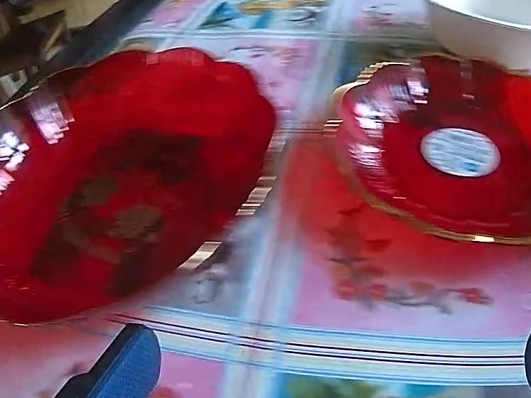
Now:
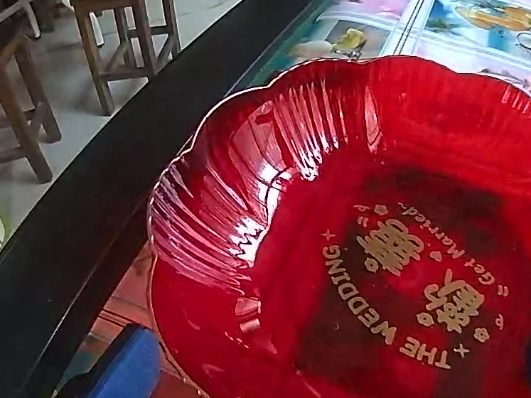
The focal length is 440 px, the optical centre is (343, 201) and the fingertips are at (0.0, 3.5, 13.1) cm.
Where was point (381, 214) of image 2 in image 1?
[96, 172]
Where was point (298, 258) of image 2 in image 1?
[40, 211]
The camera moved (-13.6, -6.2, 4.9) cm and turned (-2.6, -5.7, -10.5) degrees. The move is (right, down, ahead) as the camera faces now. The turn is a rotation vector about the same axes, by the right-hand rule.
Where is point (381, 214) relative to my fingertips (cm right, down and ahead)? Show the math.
In image 1: (96, 172)
Lens distortion: too large to triangulate
Estimated depth: about 20.7 cm
Right of the camera = (x - centre x) * depth / focal length = (381 - 343) * 20.7 / 440 = 1.8 cm
Down from the camera = (y - centre y) * depth / focal length = (214 - 201) * 20.7 / 440 = 0.6 cm
From the fingertips = (right, down, depth) - fingertips = (1.8, 0.6, 20.7) - (0.0, 3.5, 13.1) = (1.8, -2.9, 7.6) cm
Would the fingertips close on that exact spot? no
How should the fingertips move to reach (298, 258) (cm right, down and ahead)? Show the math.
In image 1: (40, 211)
Lens distortion: too large to triangulate
Estimated depth: about 18.7 cm
Right of the camera = (x - centre x) * depth / focal length = (298 - 343) * 18.7 / 440 = -1.9 cm
Down from the camera = (y - centre y) * depth / focal length = (258 - 201) * 18.7 / 440 = 2.4 cm
From the fingertips = (right, down, depth) - fingertips = (-1.9, 2.4, 18.7) - (0.0, 3.5, 13.1) = (-1.9, -1.1, 5.6) cm
Would the fingertips close on that exact spot? no
